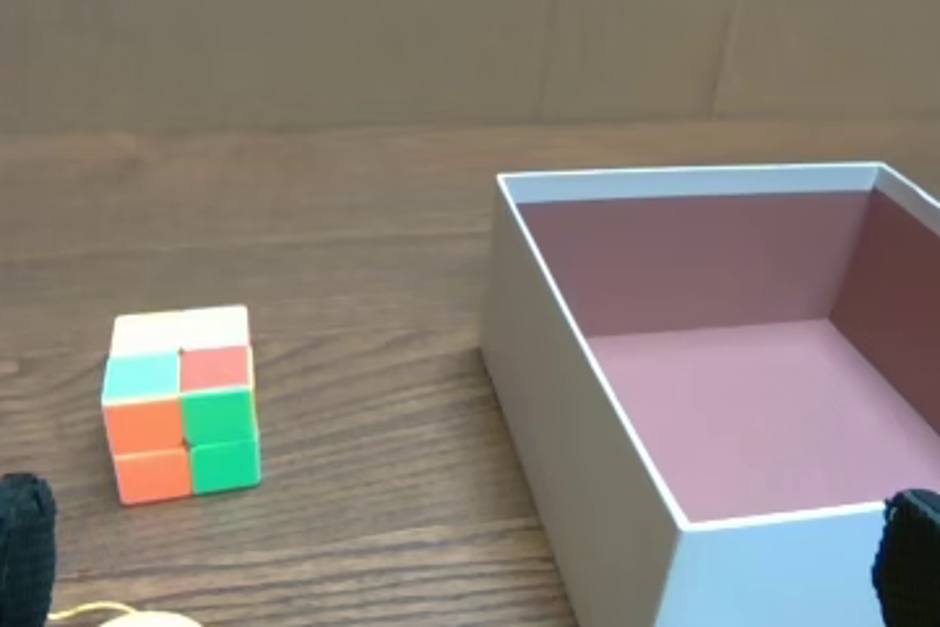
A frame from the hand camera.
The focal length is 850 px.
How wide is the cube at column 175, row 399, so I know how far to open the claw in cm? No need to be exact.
That'd be about 5 cm.
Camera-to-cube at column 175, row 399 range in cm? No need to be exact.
Roughly 28 cm from the viewpoint.
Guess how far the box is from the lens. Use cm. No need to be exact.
That's 42 cm.
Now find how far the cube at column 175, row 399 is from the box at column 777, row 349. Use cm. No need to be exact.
approx 28 cm
